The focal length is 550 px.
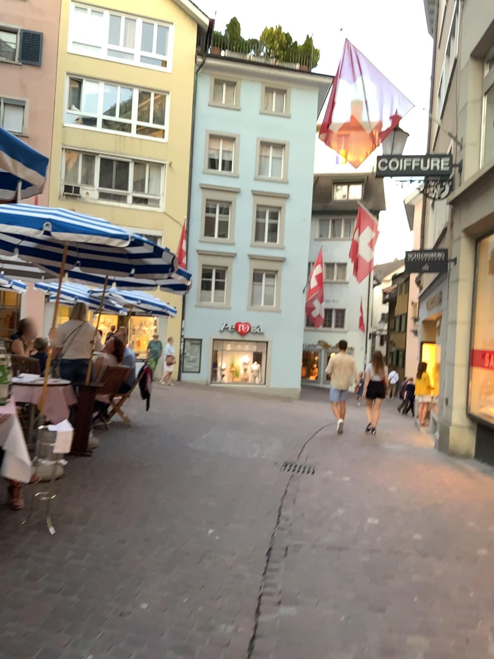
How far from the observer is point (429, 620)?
2846mm

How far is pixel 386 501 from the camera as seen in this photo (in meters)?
4.96

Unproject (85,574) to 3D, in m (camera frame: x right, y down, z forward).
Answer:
(-0.89, 1.39, 3.05)

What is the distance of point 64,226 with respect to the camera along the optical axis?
4.16m

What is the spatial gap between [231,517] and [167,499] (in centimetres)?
61

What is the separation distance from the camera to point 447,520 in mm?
4516

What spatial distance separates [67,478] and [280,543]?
6.84ft

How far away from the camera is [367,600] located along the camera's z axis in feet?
10.0

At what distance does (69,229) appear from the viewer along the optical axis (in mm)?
4215

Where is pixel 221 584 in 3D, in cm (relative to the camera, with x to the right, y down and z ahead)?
(-14, 149, 312)

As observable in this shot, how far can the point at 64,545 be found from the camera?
340cm

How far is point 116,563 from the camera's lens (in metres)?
3.22

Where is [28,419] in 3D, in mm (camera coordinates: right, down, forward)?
(-1386, 619, 3504)

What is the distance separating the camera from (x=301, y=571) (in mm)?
3408
